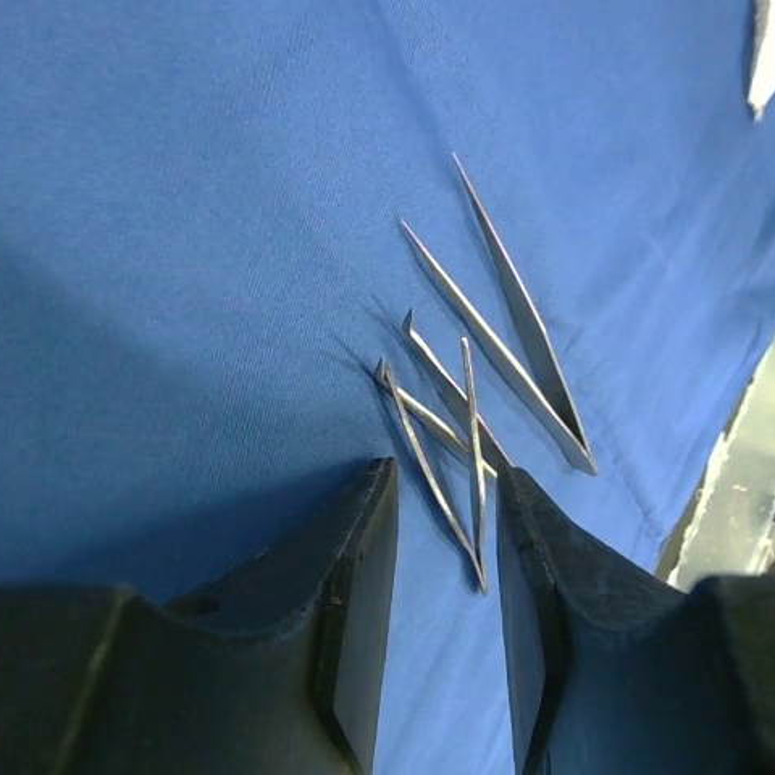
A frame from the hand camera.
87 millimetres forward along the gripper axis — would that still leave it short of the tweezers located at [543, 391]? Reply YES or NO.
NO
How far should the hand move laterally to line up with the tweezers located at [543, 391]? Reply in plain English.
About 28 millimetres to the right, I think.
